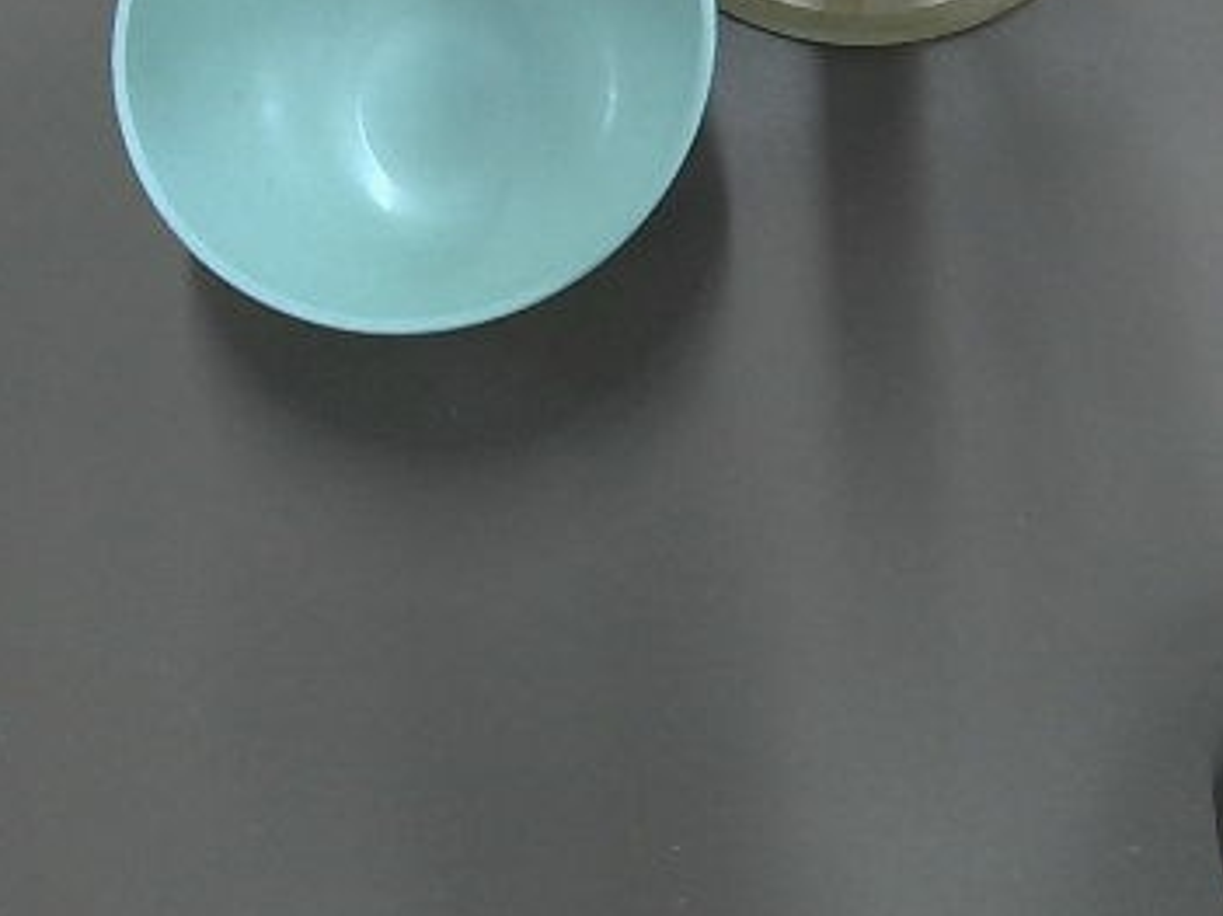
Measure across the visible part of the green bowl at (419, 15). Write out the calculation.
Physical size: about 13.4 cm
Opposite edges: (113, 43), (712, 43)
Size in the image = 712 - 113 = 599 px
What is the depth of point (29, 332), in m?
0.407
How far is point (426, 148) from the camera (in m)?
0.403
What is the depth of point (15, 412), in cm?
40.3
